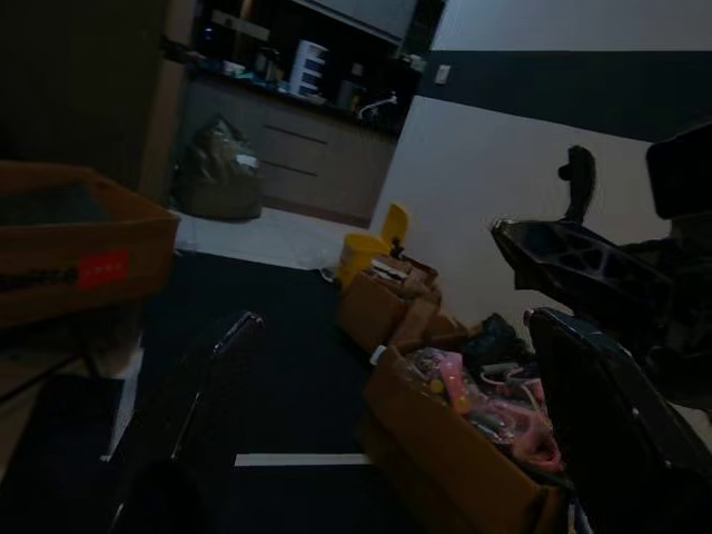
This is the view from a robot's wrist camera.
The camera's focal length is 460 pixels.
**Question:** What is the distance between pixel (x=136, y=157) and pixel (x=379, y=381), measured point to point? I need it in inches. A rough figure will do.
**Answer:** Around 31in, point to point.

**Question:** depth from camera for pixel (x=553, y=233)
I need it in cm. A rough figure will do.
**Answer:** Roughly 17cm.

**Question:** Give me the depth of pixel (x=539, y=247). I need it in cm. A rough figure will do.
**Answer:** Roughly 17cm.

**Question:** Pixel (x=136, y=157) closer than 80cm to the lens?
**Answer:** no

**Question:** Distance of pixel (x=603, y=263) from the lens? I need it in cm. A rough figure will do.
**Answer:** I'd say 17cm.

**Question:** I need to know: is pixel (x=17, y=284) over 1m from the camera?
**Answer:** no

